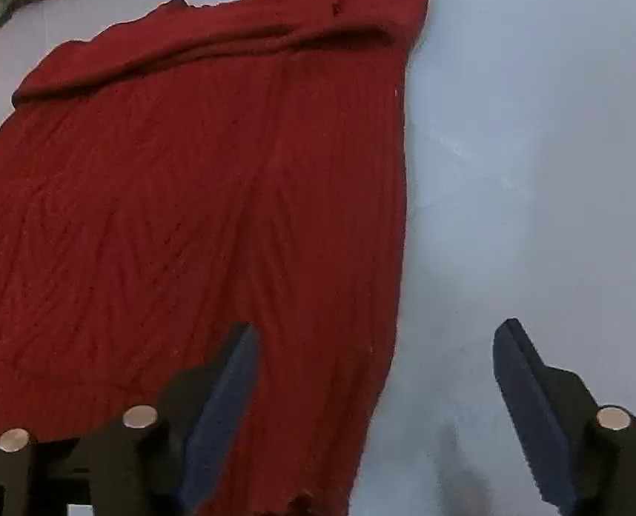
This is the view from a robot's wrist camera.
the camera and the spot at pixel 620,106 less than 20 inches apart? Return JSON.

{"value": true}

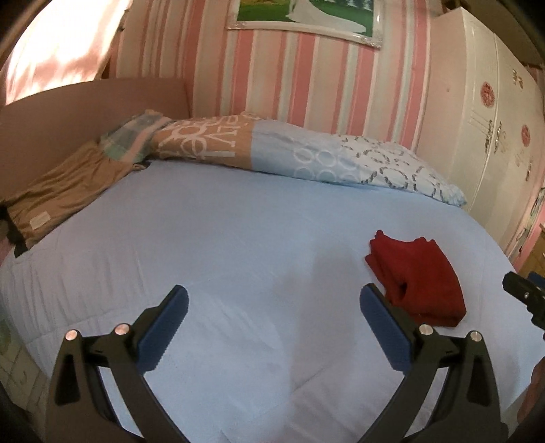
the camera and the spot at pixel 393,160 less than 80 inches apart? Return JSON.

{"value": true}

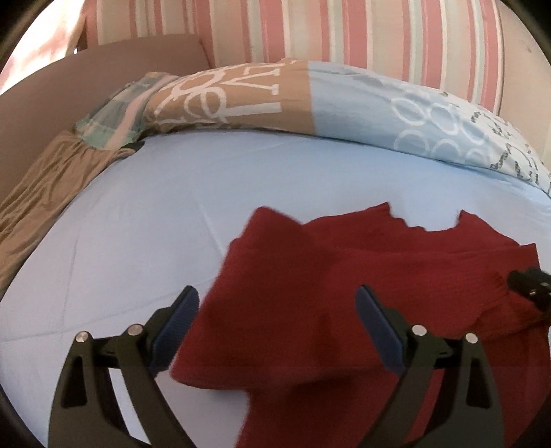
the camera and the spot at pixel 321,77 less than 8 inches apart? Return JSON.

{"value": false}

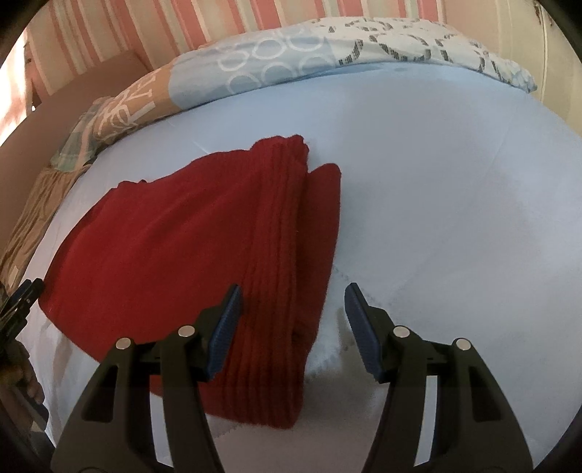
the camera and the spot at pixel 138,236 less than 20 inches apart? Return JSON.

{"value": true}

